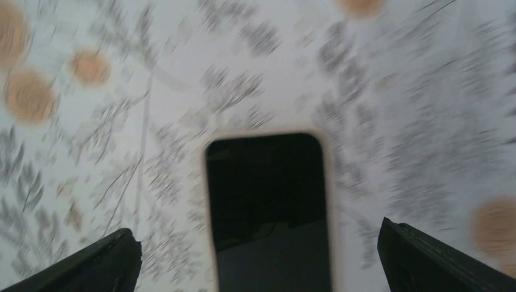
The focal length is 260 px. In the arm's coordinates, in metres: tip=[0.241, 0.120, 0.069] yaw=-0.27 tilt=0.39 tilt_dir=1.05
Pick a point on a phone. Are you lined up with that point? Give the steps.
Phone: at (273, 224)
Where the gripper would land: (255, 196)
Error right in the picture ≈ 0.011 m
Error up in the picture ≈ -0.018 m
Picture right, in the arm's axes = (cos(yaw), sin(yaw)) = (cos(-0.27), sin(-0.27)) = (0.964, -0.267)
Picture up, in the arm's axes = (-sin(yaw), cos(yaw)) = (0.267, 0.964)
Move = error right × picture right + error up × picture up = 0.011 × (0.964, -0.267) + (-0.018) × (0.267, 0.964) = (0.006, -0.020) m
Target = tip + move = (0.241, 0.120) + (0.006, -0.020) = (0.247, 0.100) m
Length of the move = √(0.006² + (-0.020)²) = 0.021 m
Lined up (within 0.02 m)? 0.021 ≥ 0.02, so no
